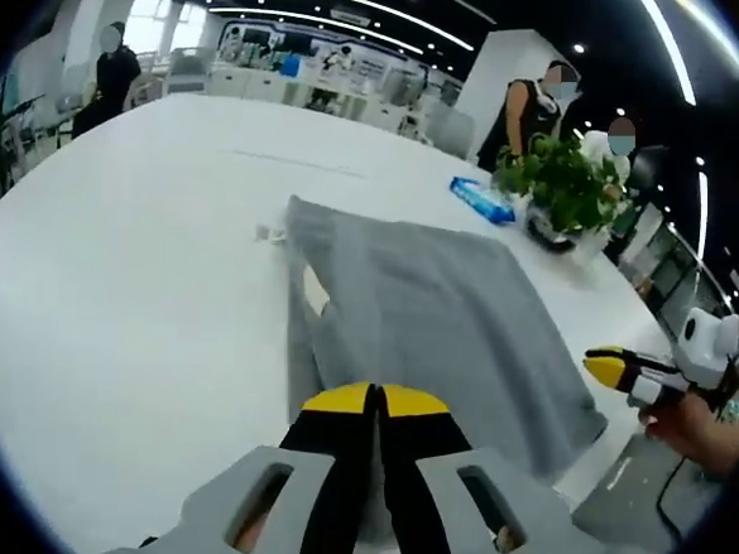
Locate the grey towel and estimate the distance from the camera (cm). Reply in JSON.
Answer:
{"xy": [442, 321], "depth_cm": 24.0}

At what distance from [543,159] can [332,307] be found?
0.63 m

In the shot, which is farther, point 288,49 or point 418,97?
point 288,49

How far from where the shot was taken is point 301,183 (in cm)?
37.2

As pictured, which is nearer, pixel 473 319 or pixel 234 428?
pixel 234 428

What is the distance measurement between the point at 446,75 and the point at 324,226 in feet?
21.07

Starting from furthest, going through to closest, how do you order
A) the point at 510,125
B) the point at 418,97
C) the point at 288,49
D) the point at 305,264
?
the point at 288,49, the point at 418,97, the point at 510,125, the point at 305,264

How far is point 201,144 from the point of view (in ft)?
1.23

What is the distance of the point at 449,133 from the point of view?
2.04 metres

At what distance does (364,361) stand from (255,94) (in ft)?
8.47

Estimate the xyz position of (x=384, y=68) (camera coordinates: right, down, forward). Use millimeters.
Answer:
(322, -4491, 4494)

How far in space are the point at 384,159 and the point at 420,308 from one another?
0.48 meters

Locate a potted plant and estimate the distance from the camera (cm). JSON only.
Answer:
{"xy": [569, 188], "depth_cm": 47.0}

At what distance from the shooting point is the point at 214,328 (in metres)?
0.17

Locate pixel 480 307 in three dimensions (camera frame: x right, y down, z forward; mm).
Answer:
(119, 33, 269)

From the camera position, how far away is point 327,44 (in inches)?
149.78

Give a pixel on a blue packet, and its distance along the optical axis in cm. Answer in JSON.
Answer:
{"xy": [481, 200], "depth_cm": 55.8}

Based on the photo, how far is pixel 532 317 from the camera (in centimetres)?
29.5

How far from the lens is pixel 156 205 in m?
0.23

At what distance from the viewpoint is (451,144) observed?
209.3 cm

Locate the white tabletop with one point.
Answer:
(134, 270)
